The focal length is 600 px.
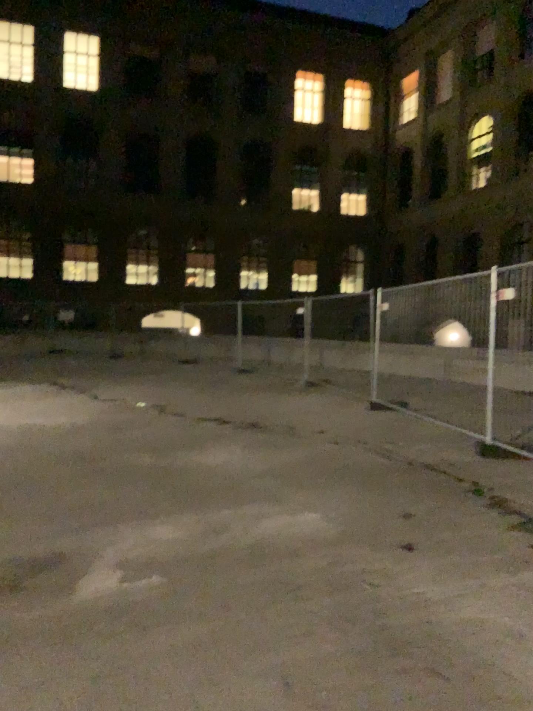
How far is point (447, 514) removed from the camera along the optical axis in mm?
4129

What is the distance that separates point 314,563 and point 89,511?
5.59ft

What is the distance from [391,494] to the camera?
4.57 meters

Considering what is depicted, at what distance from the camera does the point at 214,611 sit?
104 inches

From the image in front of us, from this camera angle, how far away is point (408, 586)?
2.93 metres

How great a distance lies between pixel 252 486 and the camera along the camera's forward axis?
4.74 m

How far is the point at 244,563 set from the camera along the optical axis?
3178 millimetres

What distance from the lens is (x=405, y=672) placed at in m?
2.17

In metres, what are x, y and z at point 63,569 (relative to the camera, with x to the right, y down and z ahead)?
(-1.05, 1.15, 3.10)

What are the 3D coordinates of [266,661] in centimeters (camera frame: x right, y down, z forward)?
(0, 118, 224)

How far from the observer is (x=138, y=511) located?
4.07 meters

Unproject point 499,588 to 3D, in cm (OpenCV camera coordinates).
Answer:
(115, 118, 293)

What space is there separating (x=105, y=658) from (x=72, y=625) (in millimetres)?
325

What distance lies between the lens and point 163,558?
128 inches
